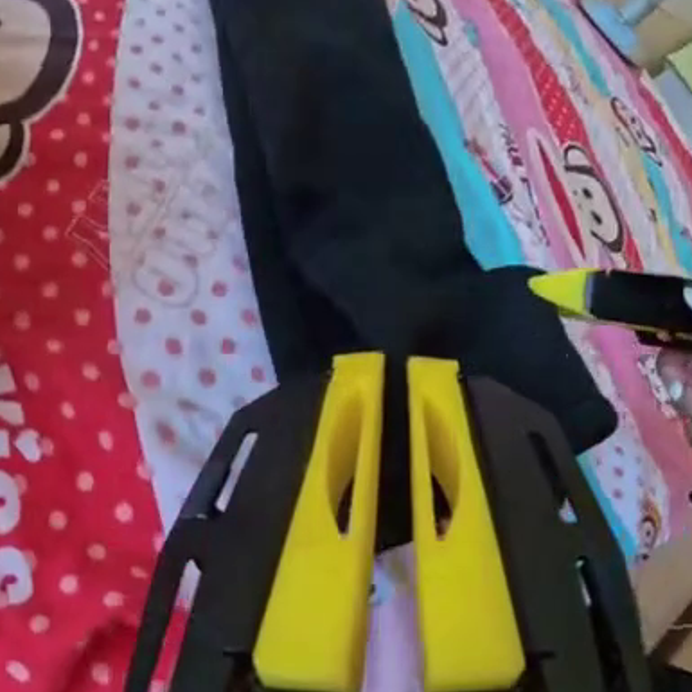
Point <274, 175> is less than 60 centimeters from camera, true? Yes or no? yes
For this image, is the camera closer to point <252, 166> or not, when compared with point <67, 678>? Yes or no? no
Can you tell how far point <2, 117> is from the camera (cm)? 25.6
